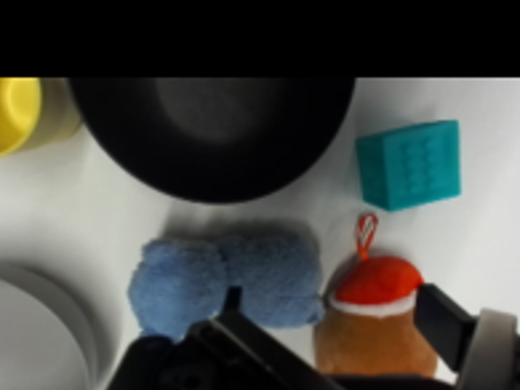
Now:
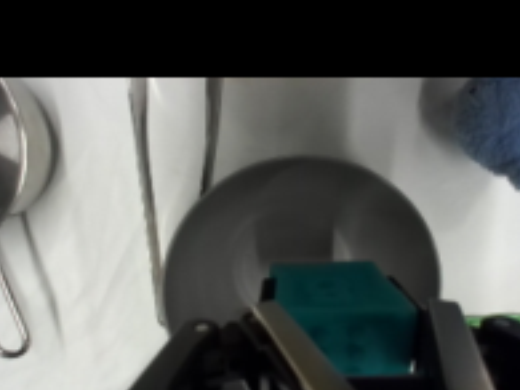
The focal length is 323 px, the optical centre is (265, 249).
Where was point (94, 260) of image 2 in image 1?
out of view
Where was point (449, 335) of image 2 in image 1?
on the gripper
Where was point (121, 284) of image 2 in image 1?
out of view
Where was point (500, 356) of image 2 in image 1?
on the gripper
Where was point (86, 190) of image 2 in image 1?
out of view
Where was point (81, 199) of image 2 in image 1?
out of view
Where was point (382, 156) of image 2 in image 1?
[118, 269]
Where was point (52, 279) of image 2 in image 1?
out of view
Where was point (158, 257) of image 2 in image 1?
out of view
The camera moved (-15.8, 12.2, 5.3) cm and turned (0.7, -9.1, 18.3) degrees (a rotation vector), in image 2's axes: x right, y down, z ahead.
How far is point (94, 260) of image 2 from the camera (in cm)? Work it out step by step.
Match in image 1: out of view, so can't triangulate
Depth ≈ 25.4 cm
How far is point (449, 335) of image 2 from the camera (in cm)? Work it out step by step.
Match in image 1: it moves with the camera, so can't triangulate
Depth ≈ 9.3 cm
